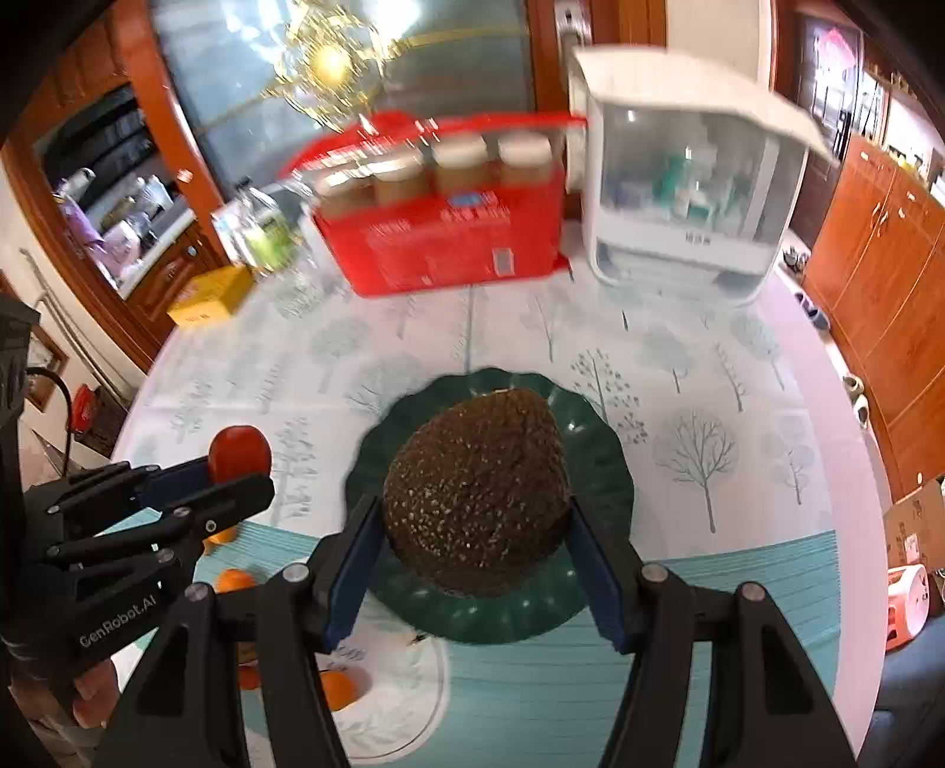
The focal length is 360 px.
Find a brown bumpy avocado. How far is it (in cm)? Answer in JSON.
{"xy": [477, 491], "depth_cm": 10.0}
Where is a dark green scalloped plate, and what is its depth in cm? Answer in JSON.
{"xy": [549, 598], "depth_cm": 23.6}
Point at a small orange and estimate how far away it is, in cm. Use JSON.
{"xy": [339, 689], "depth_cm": 20.1}
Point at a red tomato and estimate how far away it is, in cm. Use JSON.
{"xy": [241, 452], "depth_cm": 13.9}
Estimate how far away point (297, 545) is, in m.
0.300
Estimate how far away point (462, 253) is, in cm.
40.1
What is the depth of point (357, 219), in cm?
34.3
